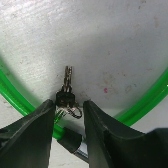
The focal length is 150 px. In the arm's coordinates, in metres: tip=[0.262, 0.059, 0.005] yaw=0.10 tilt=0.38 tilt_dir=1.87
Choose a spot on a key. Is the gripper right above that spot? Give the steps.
Key: pixel (65, 91)
Spot straight below the gripper: (68, 102)
Offset right in the image ≈ -0.003 m
Offset up in the image ≈ 0.012 m
Image right, in the arm's axes = (cos(yaw), sin(yaw)) = (cos(0.10), sin(0.10)) = (0.995, 0.100)
Image up, in the arm's axes = (-sin(yaw), cos(yaw)) = (-0.100, 0.995)
Move = offset right * image right + offset up * image up = -0.003 * (0.995, 0.100) + 0.012 * (-0.100, 0.995) = (-0.004, 0.012) m
Goal = tip + move = (0.262, 0.059) + (-0.004, 0.012) = (0.258, 0.071) m
Length of the move = sqrt((-0.004)^2 + 0.012^2) = 0.013 m
Lined up (within 0.02 m)? 0.013 < 0.02, so yes
